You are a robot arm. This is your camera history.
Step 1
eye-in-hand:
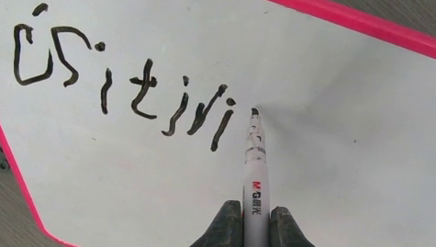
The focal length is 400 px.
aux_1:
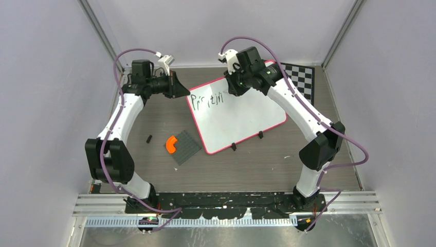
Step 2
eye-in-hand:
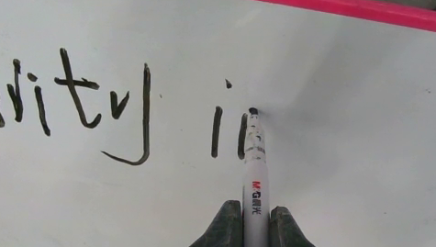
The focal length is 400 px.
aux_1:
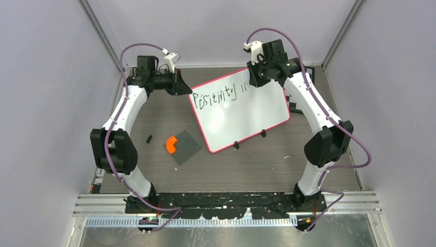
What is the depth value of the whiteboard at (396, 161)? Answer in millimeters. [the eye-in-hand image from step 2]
189 mm
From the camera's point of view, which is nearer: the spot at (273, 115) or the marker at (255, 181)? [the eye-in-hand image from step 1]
the marker at (255, 181)
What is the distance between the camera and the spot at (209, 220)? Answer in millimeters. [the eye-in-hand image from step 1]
284 mm
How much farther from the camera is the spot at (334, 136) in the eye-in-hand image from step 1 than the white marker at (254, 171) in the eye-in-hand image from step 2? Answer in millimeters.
47 mm
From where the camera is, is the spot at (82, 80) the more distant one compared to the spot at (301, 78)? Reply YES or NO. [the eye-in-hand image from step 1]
YES
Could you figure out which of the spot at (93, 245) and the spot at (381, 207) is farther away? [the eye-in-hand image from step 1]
the spot at (93, 245)
